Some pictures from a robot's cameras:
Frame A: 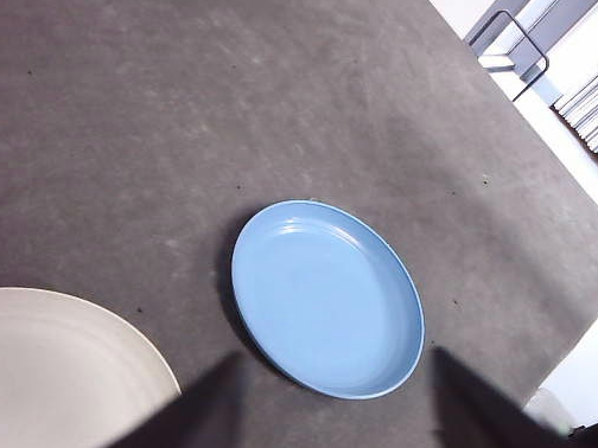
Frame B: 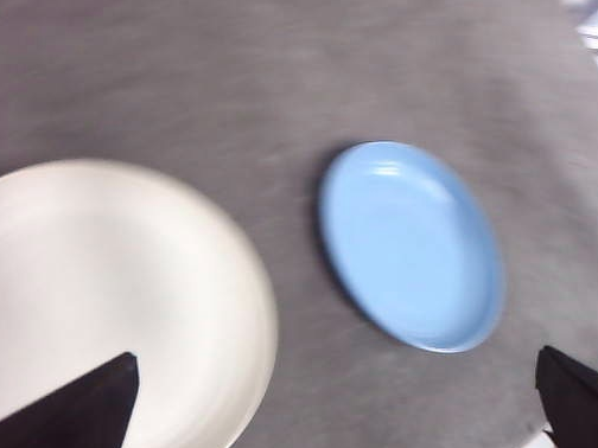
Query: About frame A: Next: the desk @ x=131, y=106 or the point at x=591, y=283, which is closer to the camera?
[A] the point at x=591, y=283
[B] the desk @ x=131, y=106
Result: B
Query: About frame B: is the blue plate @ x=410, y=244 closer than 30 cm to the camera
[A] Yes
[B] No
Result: B
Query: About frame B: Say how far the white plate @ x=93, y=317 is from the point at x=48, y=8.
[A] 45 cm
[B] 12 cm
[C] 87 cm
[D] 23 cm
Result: D
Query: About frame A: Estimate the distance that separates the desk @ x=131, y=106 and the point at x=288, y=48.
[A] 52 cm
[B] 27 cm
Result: B
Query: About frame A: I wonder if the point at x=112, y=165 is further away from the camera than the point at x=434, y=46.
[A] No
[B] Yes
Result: A
